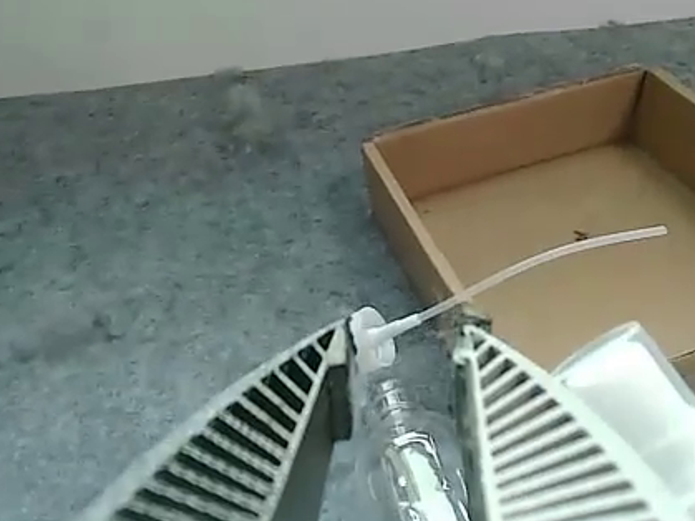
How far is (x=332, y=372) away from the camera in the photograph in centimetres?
11.8

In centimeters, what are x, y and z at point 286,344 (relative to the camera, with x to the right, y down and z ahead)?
(-2.5, 3.4, 30.9)

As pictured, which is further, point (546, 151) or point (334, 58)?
point (334, 58)

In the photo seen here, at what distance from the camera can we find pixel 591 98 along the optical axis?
0.36 metres

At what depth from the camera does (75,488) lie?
0.895 ft

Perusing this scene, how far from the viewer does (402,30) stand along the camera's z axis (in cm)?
45.8

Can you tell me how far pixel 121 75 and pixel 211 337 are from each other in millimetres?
223

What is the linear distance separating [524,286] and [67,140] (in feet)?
0.88

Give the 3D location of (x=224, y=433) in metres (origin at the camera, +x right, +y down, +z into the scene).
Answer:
(-0.016, 0.023, 0.102)

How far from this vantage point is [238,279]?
33.8cm

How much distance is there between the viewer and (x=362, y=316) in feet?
0.90

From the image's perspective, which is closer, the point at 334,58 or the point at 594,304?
the point at 594,304

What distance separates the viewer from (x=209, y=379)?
0.985ft

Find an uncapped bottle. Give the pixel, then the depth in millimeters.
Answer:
(408,475), 238 millimeters

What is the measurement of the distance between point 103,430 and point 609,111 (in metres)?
0.27

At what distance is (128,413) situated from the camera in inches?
11.52

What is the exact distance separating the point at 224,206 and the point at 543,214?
15.5cm

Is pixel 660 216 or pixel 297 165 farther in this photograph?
pixel 297 165
